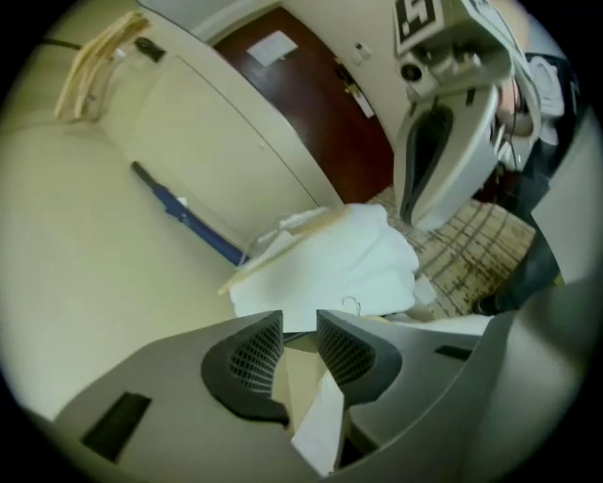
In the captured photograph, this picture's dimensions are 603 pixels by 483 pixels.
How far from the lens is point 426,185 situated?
7.5 centimetres

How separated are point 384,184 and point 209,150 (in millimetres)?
1505

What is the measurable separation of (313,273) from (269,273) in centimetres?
11.4

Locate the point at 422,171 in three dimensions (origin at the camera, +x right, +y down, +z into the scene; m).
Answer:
(0.106, -0.059, 0.094)

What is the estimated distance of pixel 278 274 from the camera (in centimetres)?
34.0

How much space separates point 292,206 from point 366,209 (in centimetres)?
32.9

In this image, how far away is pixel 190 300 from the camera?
0.337m

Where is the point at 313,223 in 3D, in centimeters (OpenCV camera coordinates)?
(3.1, -4.2, 36.5)

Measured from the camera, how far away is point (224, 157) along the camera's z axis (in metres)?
0.442

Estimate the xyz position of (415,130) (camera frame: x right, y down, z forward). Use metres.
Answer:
(0.098, -0.093, 0.083)

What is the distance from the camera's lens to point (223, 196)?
515 millimetres

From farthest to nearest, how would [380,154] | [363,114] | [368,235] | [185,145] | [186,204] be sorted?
[380,154] → [363,114] → [186,204] → [185,145] → [368,235]

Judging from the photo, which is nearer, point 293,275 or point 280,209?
point 293,275

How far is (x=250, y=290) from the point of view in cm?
36.4

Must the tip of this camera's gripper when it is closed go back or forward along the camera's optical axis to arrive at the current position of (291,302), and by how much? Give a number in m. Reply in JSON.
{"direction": "forward", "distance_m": 0.203}

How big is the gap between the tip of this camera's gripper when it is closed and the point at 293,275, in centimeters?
21.8

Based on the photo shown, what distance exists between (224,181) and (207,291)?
15.82 inches

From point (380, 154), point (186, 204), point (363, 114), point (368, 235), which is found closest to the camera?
point (368, 235)

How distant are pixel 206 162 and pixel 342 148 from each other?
1067 mm

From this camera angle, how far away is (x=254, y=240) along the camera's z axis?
2.082ft

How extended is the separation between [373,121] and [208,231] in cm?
151.1

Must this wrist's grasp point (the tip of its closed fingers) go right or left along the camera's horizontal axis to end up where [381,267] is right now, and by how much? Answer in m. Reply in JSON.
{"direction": "right", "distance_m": 0.176}

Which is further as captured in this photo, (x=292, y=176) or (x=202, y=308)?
(x=292, y=176)

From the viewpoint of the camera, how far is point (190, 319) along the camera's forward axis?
0.990 feet

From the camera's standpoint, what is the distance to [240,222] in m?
0.581

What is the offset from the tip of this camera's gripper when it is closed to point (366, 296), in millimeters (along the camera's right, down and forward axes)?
(139, 77, 183)
